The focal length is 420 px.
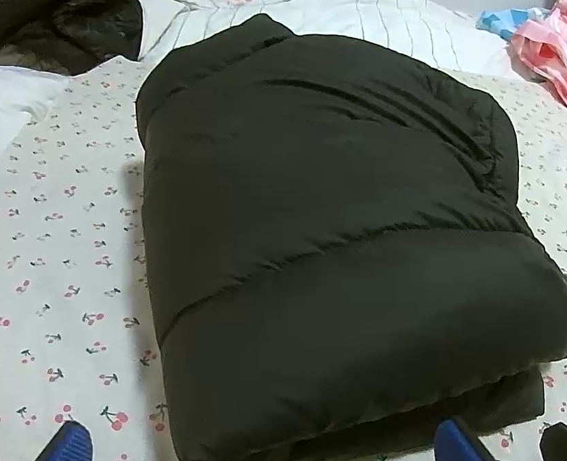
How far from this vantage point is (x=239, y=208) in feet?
0.660

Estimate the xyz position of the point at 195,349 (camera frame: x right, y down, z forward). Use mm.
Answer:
(-38, 50, 171)

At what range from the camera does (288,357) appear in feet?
0.512

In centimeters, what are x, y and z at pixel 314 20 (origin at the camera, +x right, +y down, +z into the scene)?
(7.6, -49.6, 90.4)

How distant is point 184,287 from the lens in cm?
18.9

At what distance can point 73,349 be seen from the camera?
0.266 m

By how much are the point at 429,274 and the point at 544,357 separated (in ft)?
0.297

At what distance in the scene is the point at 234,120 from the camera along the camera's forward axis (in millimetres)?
250

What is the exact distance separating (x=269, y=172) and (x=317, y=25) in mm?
805

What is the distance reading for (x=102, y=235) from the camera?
14.53 inches

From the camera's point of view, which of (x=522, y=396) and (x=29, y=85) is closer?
(x=522, y=396)

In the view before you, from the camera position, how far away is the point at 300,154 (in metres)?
0.218

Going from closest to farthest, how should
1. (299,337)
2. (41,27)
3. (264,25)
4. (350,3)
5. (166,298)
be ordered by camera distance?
1. (299,337)
2. (166,298)
3. (264,25)
4. (41,27)
5. (350,3)

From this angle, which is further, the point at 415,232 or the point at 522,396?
the point at 522,396

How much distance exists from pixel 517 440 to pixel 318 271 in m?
0.200

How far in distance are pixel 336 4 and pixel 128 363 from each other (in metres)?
1.030

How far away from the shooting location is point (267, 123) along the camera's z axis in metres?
0.241

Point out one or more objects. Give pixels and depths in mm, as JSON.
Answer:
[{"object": "black puffer jacket", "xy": [330, 239], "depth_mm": 179}, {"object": "crumpled black coat", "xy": [42, 6], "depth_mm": 613}]
